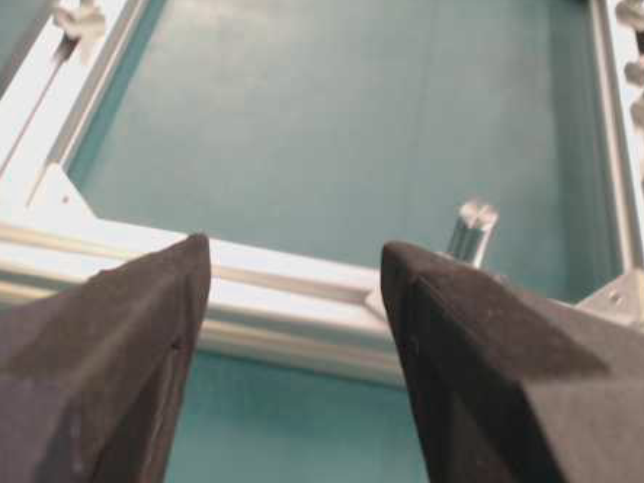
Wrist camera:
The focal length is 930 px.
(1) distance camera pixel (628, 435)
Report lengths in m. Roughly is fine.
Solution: Around 0.07 metres
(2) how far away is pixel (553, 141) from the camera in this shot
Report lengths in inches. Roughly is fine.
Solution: Around 18 inches
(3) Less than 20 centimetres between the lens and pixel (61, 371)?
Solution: Yes
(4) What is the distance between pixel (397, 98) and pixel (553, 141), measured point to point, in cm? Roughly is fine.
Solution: Around 8 centimetres
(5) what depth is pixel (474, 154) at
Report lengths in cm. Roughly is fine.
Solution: Around 45 centimetres
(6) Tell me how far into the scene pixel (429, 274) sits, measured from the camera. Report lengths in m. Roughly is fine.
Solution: Around 0.13 metres
